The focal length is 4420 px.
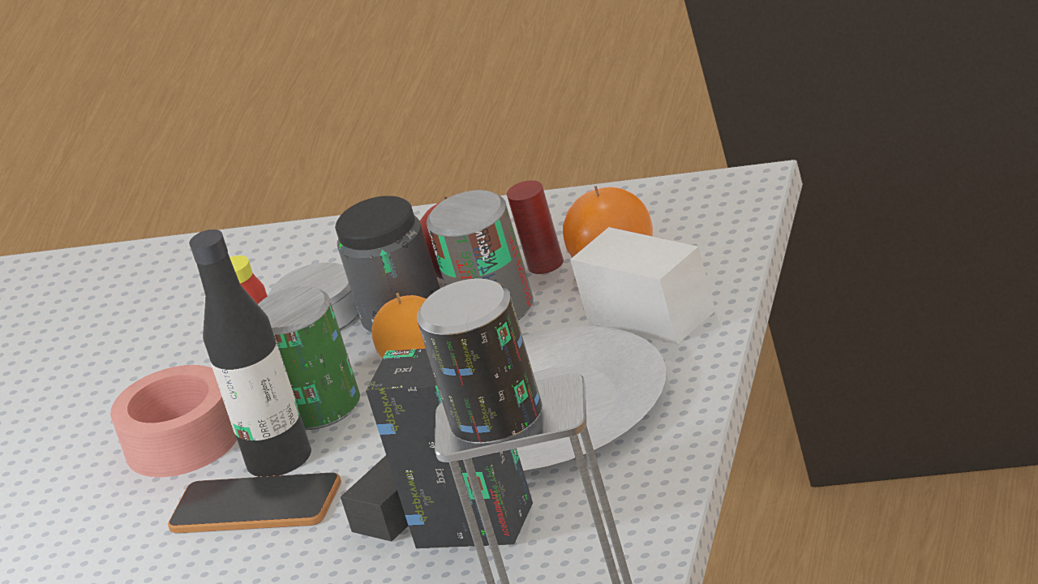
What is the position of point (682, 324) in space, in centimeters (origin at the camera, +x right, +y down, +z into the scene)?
(14.4, 2.8, 390.9)

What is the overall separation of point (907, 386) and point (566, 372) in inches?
46.79

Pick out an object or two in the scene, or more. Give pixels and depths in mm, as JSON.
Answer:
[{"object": "jar", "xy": [383, 254], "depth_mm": 3993}]

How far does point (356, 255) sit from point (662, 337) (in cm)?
29.6

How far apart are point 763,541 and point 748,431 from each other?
9.28 inches

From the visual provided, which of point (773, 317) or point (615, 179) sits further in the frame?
point (615, 179)

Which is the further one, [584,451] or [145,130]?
[145,130]

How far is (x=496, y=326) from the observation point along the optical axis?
3.365 meters

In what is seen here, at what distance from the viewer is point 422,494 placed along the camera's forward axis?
12.132ft

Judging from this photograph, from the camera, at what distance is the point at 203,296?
4196 millimetres

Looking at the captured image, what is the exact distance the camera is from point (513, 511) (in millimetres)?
3704

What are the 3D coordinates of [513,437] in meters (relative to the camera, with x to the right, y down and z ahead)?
(-0.004, 0.112, 3.413)

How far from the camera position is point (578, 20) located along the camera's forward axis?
6287 millimetres

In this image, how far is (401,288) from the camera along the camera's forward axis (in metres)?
4.013

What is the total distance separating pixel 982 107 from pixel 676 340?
3.288 feet

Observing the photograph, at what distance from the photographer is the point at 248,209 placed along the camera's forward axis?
6.053 meters

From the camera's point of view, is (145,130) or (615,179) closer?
(615,179)

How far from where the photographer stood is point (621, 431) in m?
3.780
